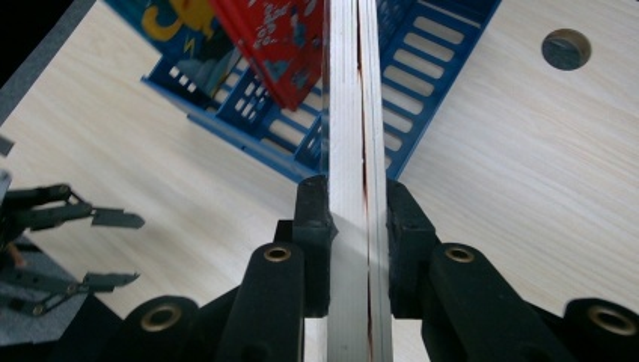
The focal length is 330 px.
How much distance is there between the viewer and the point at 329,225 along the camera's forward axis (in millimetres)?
81

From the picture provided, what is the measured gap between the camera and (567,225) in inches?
12.65

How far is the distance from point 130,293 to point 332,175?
0.373 meters

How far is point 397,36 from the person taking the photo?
374mm

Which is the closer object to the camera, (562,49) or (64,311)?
(562,49)

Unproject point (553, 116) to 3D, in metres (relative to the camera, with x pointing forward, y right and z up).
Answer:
(0.342, 0.248, 0.068)

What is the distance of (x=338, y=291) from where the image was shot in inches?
3.26

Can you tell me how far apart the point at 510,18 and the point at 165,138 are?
0.425 meters

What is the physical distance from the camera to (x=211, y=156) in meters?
0.384

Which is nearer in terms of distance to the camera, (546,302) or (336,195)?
(336,195)

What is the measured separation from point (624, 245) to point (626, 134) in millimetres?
111

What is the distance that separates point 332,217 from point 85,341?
503 mm

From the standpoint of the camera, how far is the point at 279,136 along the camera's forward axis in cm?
37.6

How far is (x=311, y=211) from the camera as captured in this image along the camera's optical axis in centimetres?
8.5

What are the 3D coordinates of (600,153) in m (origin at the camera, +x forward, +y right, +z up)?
(0.329, 0.287, 0.029)

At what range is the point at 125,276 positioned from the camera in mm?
274

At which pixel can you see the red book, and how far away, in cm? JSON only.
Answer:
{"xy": [279, 38], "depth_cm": 27.1}
